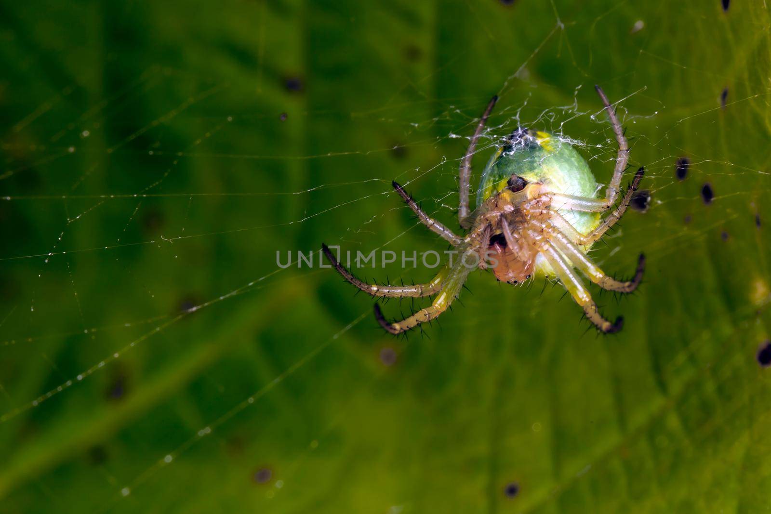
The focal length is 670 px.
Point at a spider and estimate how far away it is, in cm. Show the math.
Location: (523, 224)
Edge pixels: (370, 294), (643, 169)
Apparent size = sqrt((643 - 370)**2 + (294 - 169)**2) = 300 px
Real size ~ 1.2 cm
Distance from the camera = focal length * real size / apparent size = 670 * 1.2 / 300 = 2.7 cm
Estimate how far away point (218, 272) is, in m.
0.022
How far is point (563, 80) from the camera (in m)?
0.024
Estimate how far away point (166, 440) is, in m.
0.022
